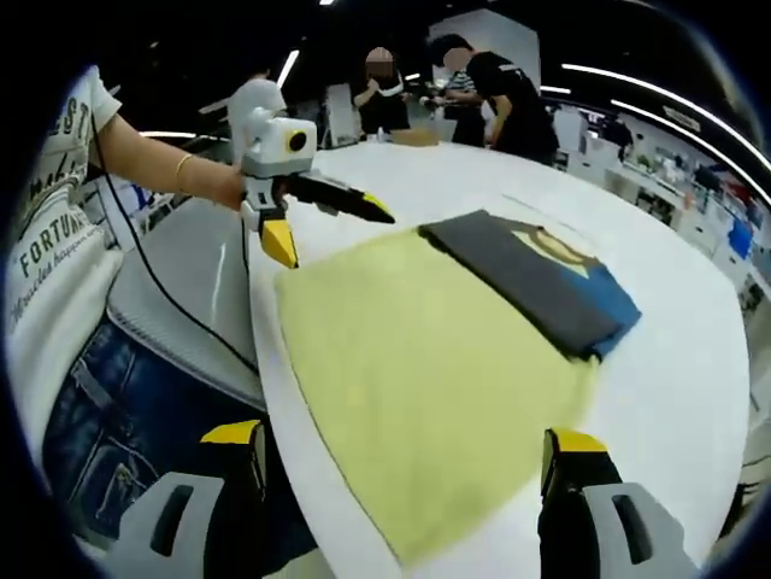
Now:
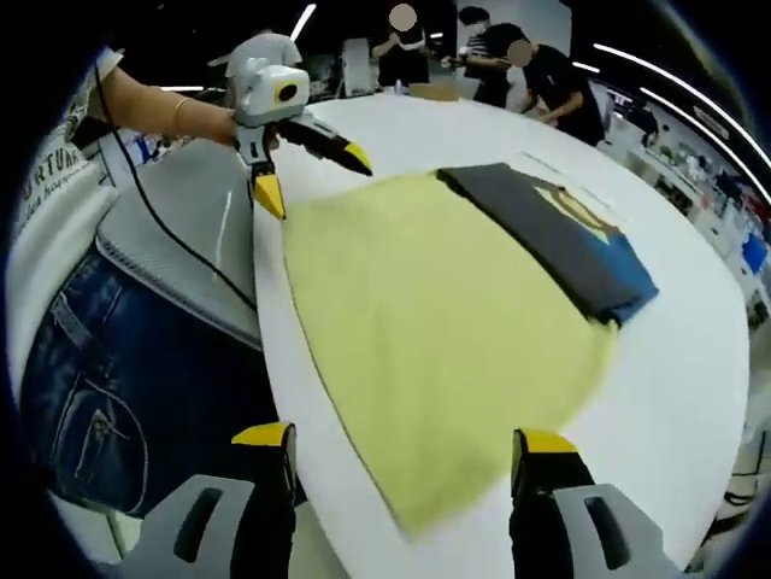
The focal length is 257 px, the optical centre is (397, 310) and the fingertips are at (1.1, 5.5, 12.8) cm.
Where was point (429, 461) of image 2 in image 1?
[422, 503]
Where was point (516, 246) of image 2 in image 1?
[494, 296]
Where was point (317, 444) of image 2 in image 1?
[322, 495]
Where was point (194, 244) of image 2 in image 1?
[195, 311]
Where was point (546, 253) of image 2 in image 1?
[524, 300]
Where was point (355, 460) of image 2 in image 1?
[357, 507]
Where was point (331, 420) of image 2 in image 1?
[334, 474]
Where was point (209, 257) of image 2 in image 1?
[209, 324]
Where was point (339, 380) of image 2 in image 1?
[338, 437]
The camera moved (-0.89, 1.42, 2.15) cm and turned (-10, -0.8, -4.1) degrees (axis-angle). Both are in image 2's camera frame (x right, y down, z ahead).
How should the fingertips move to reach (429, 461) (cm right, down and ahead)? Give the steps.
Same point in image 1: (422, 503)
Lens distortion: too large to triangulate
Depth ≈ 13.4 cm
Right of the camera ≈ 1.9 cm
Down from the camera ≈ 9.0 cm
From the fingertips = (right, down, depth) - fingertips = (1.9, 9.0, 13.4) - (1.1, 5.5, 12.8) = (0.8, 3.5, 0.6) cm
Would the fingertips close on that exact spot? no
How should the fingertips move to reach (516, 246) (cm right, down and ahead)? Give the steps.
Same point in image 1: (494, 296)
Lens distortion: too large to triangulate
Depth ≈ 24.6 cm
Right of the camera ≈ 12.6 cm
Down from the camera ≈ -6.8 cm
From the fingertips = (right, down, depth) - fingertips = (12.6, -6.8, 24.6) - (1.1, 5.5, 12.8) = (11.5, -12.3, 11.8) cm
Would the fingertips close on that exact spot? no
